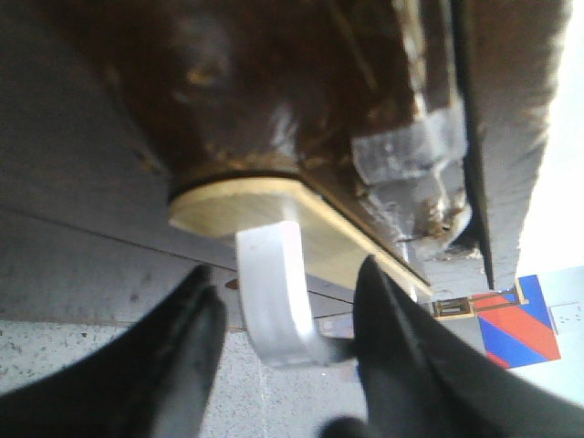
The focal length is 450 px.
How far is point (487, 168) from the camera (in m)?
0.092
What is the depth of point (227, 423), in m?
0.323
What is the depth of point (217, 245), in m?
0.121
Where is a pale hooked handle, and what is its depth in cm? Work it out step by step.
Location: (278, 292)
Edge pixels: (250, 229), (311, 366)
Size in the image = √((311 - 250)² + (366 - 229)²) = 150 px
Real size ≈ 3.2 cm
Distance = focal length · real size / size in the image = 450 · 3.2 / 150 = 9.6 cm
